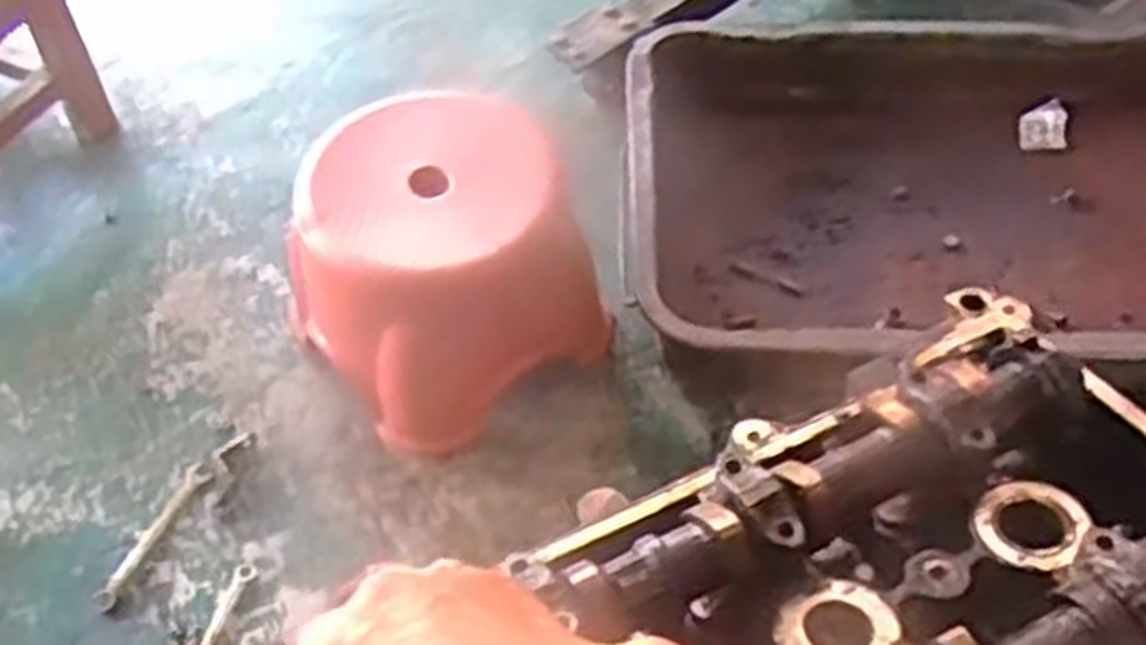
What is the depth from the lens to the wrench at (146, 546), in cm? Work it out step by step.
Edges: (207, 465), (98, 608)
True size across the view ≈ 15.2 cm
Apparent size = √((207 - 98)² + (608 - 465)²) = 180 px
Focal length ≈ 1220 px
Depth = focal length × true size / apparent size = 1220 × 15.2 / 180 = 103.0 cm
